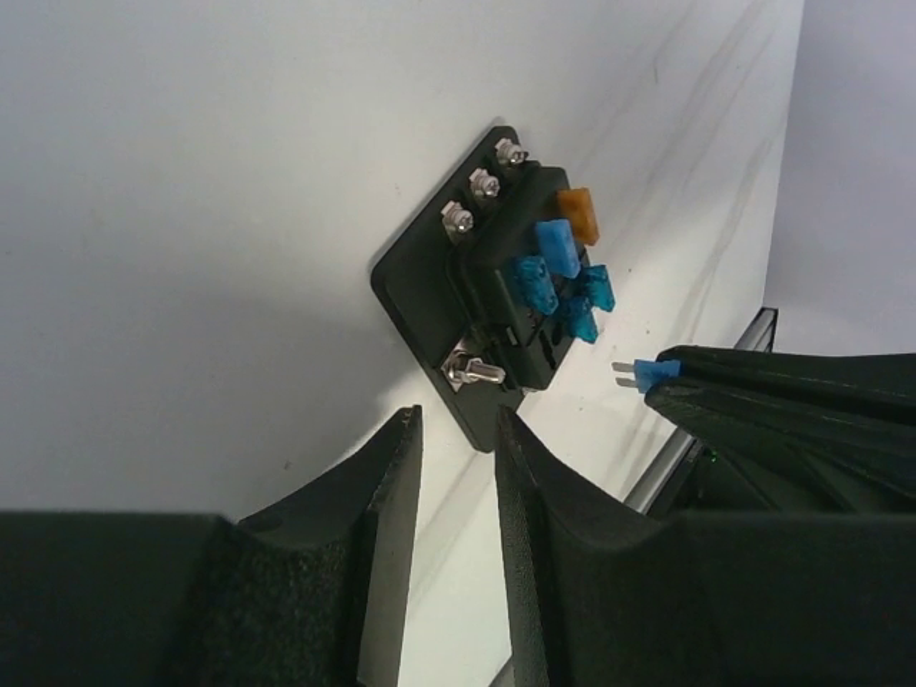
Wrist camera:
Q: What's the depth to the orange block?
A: Roughly 16.6 cm from the viewpoint.
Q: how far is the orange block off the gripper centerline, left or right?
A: Looks like 4.2 cm right.
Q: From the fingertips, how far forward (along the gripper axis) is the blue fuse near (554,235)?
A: About 4.5 cm.
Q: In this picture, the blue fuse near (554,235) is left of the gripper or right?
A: Confirmed: right.
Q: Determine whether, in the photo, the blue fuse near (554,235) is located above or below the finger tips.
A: The blue fuse near (554,235) appears above the finger tips in the photo.
